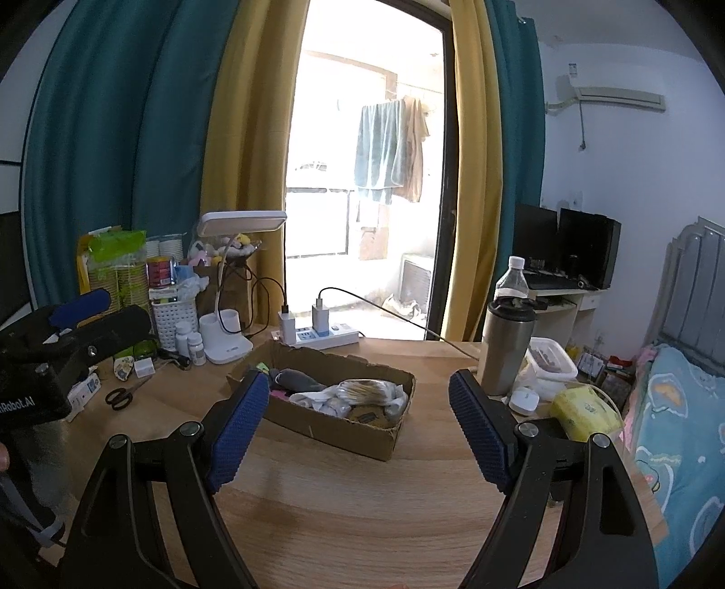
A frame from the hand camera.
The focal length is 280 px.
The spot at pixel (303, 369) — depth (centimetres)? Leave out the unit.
46.0

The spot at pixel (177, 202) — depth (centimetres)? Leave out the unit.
63.6

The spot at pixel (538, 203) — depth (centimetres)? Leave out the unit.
136.9

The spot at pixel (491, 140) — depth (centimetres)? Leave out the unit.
89.1

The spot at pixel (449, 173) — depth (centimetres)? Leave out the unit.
117.5

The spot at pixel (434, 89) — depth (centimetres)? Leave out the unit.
144.0

